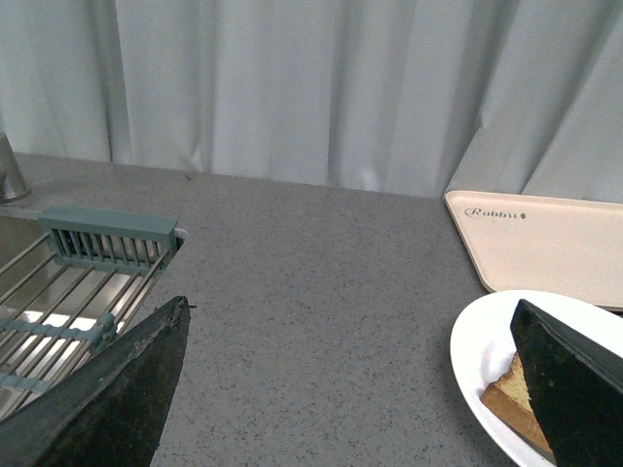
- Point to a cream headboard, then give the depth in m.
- I don't see a cream headboard.
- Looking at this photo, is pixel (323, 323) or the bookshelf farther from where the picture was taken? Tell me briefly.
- This photo doesn't show any bookshelf.
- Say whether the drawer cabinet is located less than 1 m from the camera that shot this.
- I don't see any drawer cabinet in this image.
